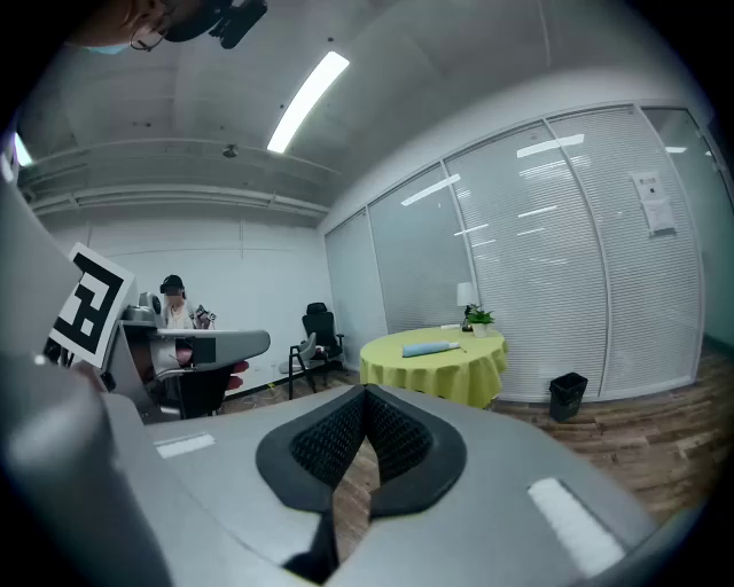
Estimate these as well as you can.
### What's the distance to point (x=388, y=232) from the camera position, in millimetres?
Approximately 2019 millimetres

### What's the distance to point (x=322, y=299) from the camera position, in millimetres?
Approximately 2958 millimetres

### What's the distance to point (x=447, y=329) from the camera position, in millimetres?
Approximately 1420 millimetres

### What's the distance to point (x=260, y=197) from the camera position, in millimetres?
Approximately 2005 millimetres

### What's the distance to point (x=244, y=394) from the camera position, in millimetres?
Approximately 1953 millimetres

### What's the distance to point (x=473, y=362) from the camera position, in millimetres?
Approximately 709 millimetres

